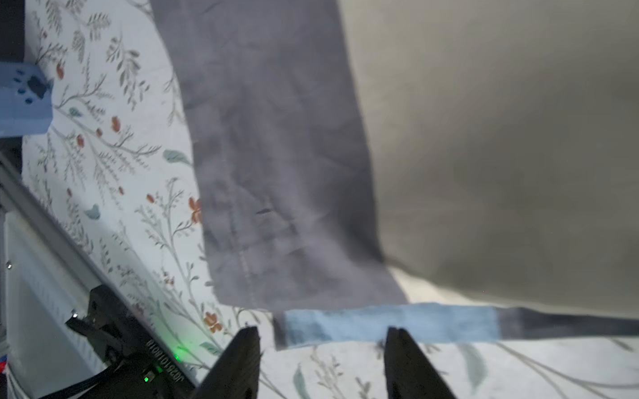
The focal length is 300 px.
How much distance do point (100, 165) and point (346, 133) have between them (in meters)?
0.234

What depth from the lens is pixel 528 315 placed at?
12.4 centimetres

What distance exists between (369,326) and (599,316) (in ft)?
0.311

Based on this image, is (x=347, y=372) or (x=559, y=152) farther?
(x=347, y=372)

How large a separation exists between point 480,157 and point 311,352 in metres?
0.140

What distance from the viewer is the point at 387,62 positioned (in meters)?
0.119

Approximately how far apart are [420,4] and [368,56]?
2.6 centimetres

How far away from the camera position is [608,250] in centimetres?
10.6

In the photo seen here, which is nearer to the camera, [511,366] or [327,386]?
[511,366]

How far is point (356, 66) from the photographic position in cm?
12.5

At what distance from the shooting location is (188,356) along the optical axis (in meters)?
0.252

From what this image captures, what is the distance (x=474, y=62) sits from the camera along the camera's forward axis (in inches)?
4.22

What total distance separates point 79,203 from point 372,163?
296 millimetres

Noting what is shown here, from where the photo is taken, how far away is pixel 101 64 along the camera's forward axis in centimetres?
22.8

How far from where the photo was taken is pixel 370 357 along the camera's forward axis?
167 mm

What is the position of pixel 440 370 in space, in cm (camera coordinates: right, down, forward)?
(5.8, 7.5, 14.9)

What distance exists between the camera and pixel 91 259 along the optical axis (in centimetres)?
30.2

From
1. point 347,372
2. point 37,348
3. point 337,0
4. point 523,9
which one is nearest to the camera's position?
point 523,9

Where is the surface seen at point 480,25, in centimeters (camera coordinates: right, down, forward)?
(5.9, -5.9, 10.3)

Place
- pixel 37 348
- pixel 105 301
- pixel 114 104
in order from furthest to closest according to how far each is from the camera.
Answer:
pixel 37 348
pixel 105 301
pixel 114 104

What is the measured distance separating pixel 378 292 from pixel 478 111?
0.090m

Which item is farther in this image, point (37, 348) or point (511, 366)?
point (37, 348)

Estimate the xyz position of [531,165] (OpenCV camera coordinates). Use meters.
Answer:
(0.079, -0.012, 0.109)
